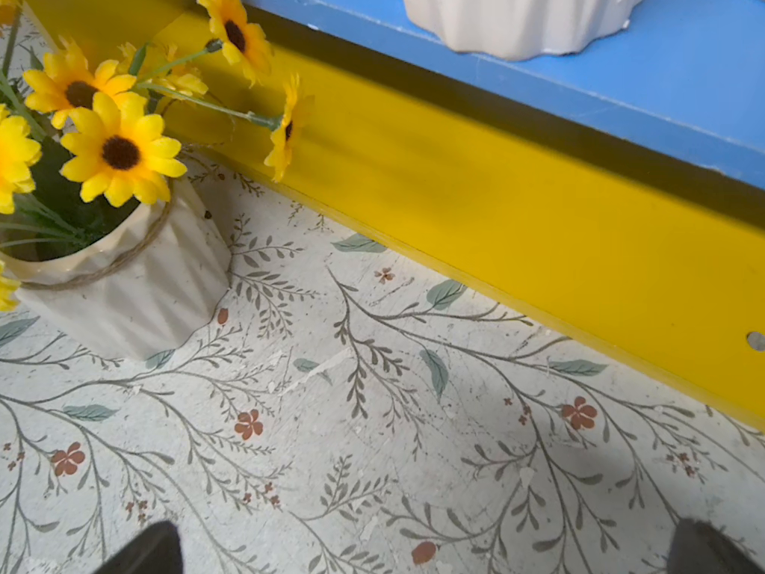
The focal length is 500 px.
Q1. Should the gripper move right or left so that it ends up farther from the blue board at 742,84?
A1. left

Q2. Based on this camera view, which vertical direction (up or down) moves the gripper toward the blue board at 742,84?
A2. up

